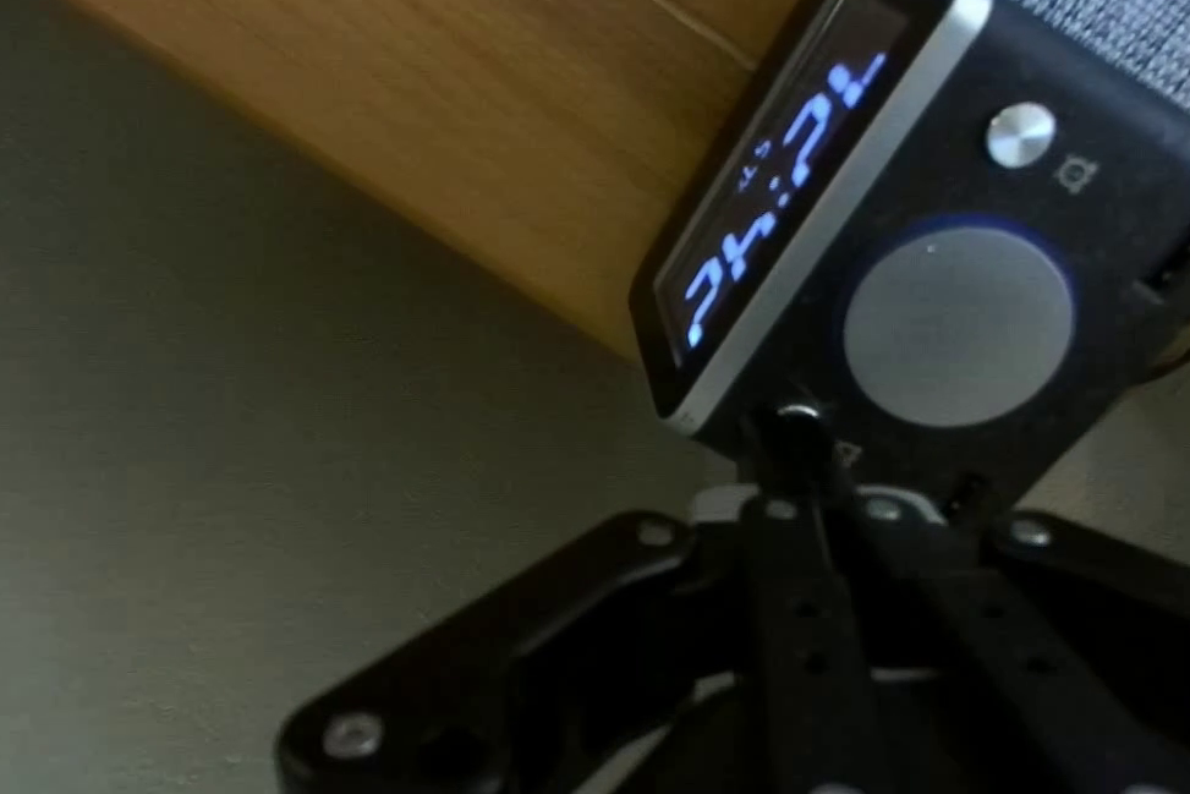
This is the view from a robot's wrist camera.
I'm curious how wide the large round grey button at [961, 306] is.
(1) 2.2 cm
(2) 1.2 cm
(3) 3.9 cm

(3)

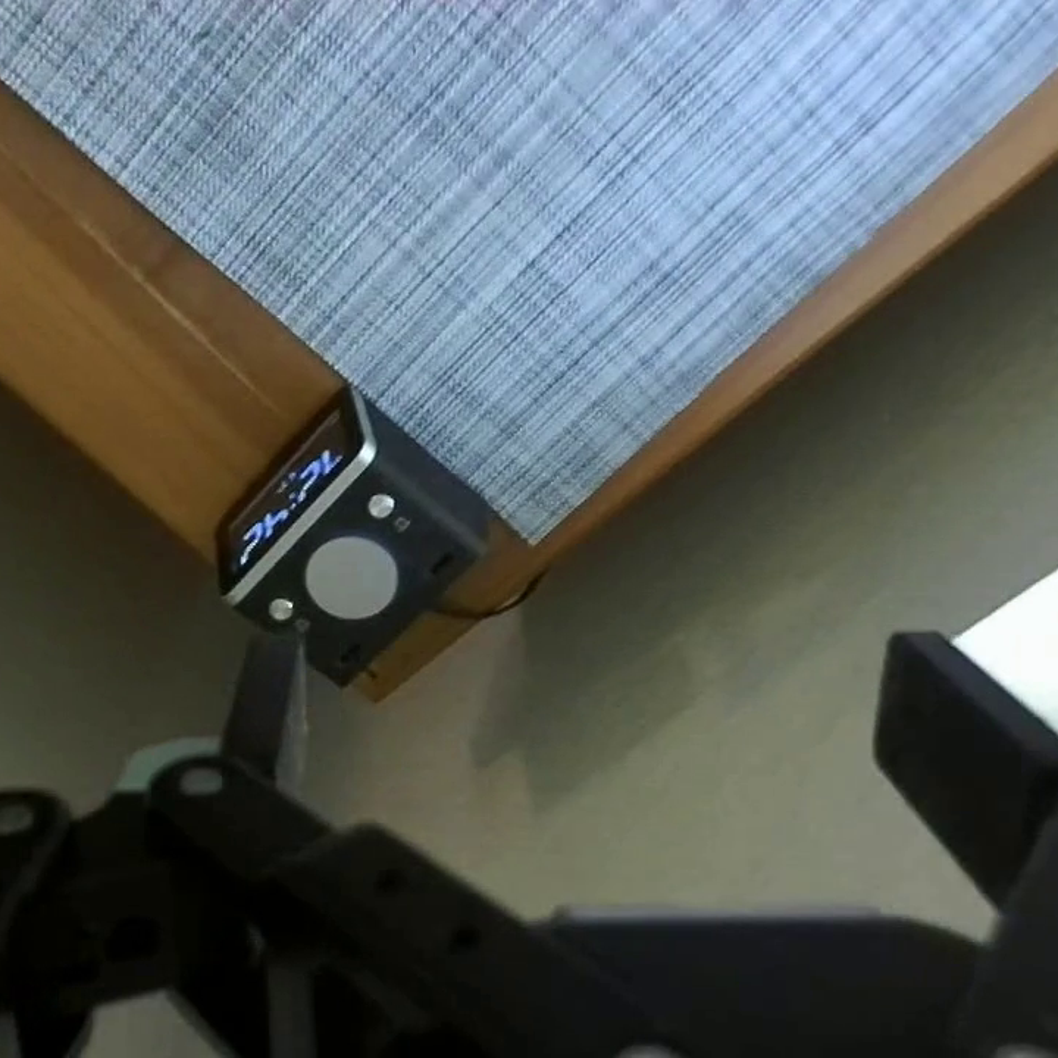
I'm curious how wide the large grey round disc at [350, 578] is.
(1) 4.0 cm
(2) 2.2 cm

(1)

